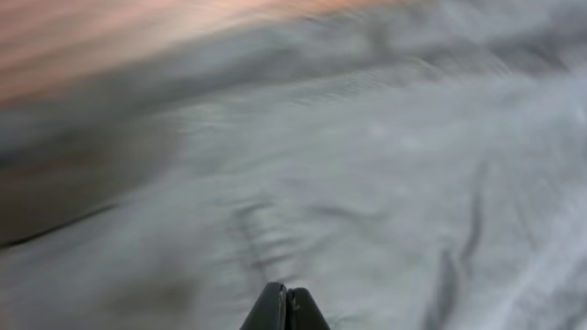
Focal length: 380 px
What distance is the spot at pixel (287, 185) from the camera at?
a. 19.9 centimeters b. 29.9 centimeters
a
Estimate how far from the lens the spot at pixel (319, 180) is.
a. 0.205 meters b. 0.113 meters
a
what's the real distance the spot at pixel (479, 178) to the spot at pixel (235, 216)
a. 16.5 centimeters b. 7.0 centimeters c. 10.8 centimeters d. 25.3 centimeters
a
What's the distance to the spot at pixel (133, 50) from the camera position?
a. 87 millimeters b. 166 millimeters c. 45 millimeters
b
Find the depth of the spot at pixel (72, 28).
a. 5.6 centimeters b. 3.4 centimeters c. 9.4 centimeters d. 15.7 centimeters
d
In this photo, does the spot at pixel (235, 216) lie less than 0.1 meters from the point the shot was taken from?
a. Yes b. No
b
